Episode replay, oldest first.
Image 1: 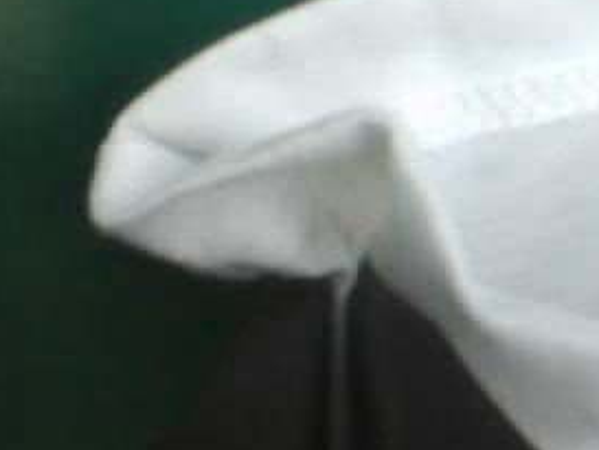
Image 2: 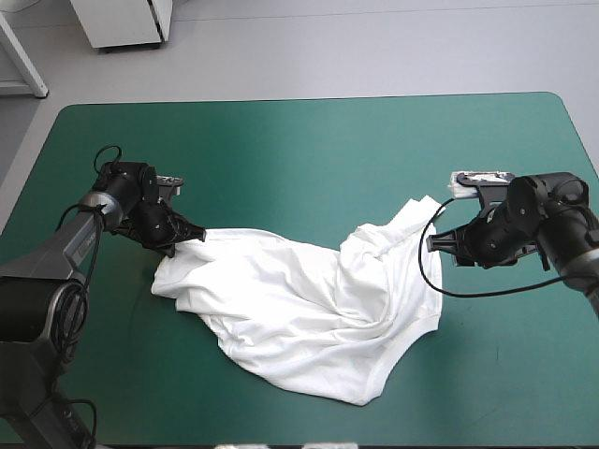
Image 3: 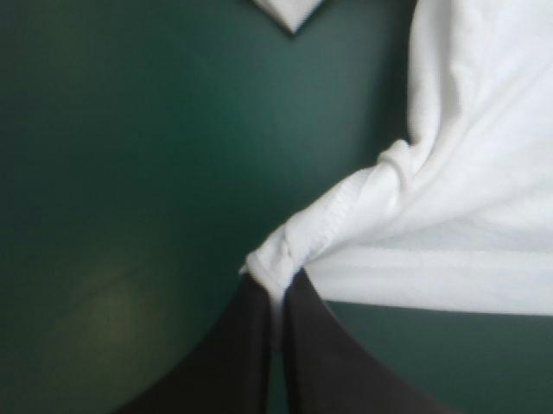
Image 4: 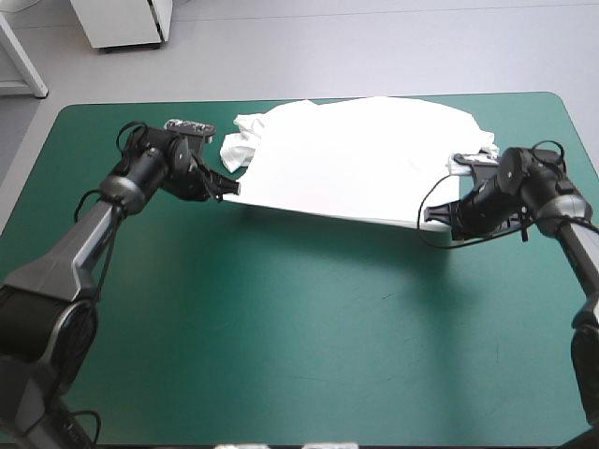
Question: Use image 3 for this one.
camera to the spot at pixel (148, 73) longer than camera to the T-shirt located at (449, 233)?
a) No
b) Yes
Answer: b

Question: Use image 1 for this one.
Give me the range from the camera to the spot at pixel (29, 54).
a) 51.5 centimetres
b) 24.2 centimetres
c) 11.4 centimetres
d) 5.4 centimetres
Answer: c

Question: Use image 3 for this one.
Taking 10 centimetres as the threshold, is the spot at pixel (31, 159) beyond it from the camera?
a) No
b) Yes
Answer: b

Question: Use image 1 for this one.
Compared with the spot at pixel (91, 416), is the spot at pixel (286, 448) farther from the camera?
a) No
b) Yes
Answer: a

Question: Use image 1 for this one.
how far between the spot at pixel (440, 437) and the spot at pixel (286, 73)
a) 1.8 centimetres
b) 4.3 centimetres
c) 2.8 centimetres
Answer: b

